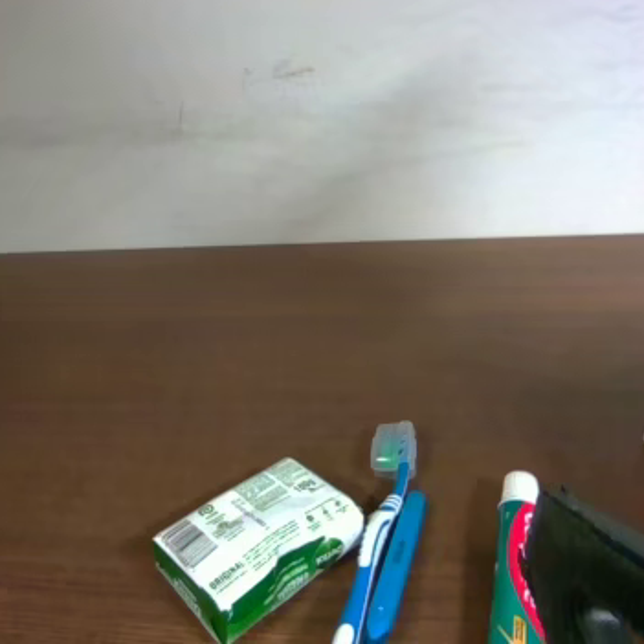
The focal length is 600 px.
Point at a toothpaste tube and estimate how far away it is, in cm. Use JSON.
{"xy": [512, 613], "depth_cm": 23.9}
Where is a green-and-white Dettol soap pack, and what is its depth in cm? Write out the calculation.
Position in the image: (248, 549)
Endpoints: (183, 597), (328, 485)
Apparent size = sqrt((328 - 183)^2 + (597 - 485)^2) = 183 px
Physical size ≈ 8.4 cm
Distance = focal length * physical size / apparent size = 600 * 8.4 / 183 = 27.5 cm
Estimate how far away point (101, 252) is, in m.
0.660
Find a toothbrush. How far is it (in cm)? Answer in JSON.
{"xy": [395, 441], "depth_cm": 33.3}
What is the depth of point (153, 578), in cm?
28.7
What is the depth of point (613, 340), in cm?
42.6
